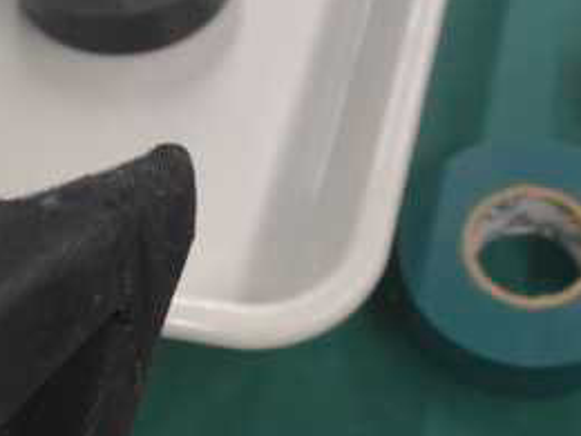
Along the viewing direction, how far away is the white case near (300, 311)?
roughly 0.334 m

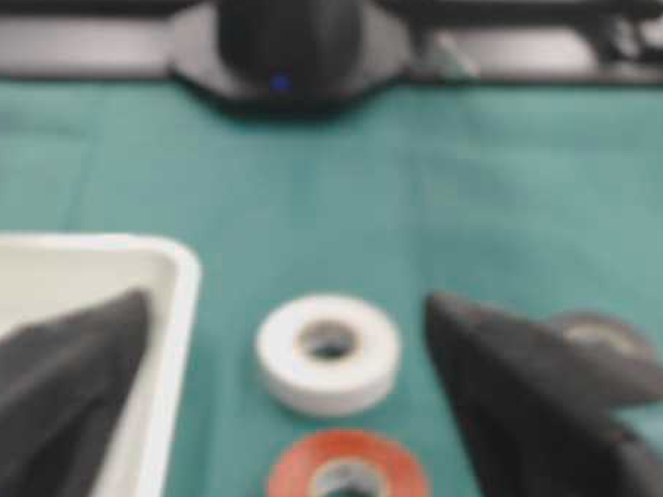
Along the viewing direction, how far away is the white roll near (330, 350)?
roughly 0.523 m

